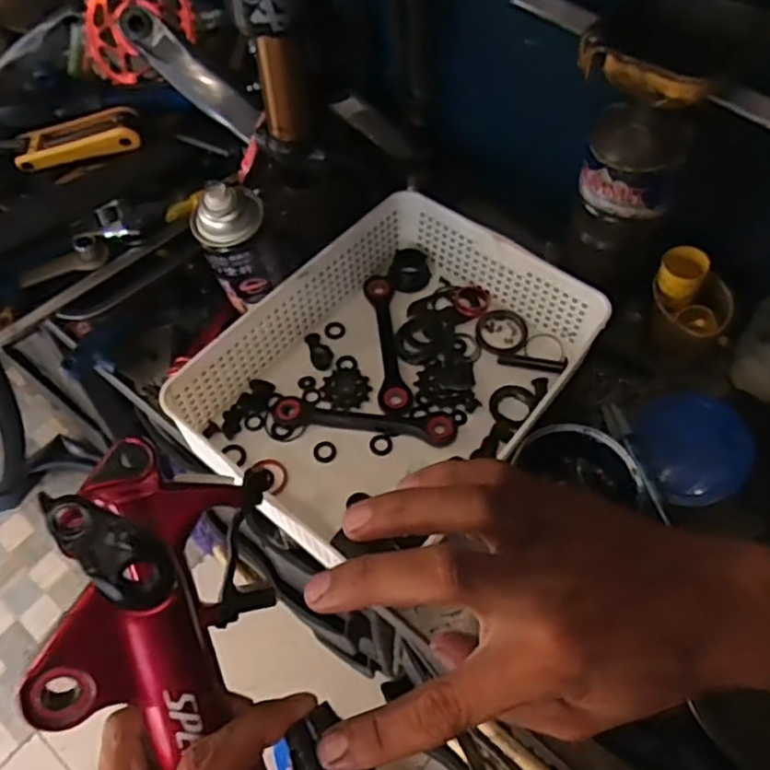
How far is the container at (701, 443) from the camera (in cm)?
62.5
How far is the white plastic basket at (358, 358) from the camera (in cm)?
61.4
